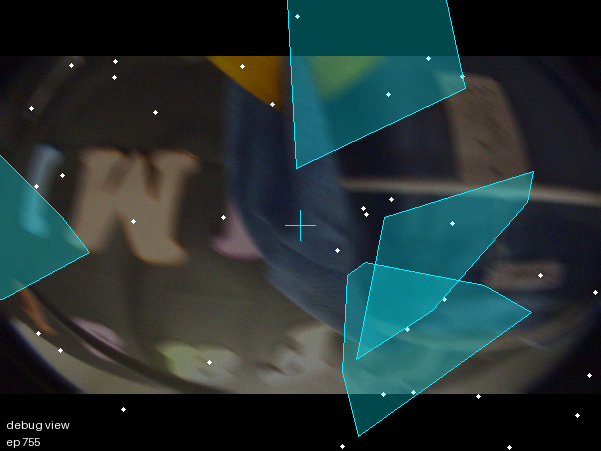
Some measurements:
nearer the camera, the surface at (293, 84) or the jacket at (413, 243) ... The surface at (293, 84)
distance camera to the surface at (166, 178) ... 421 mm
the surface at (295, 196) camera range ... 104 mm
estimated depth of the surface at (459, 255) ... 85 mm
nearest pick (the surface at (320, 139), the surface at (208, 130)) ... The surface at (320, 139)
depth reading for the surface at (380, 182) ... 100 mm
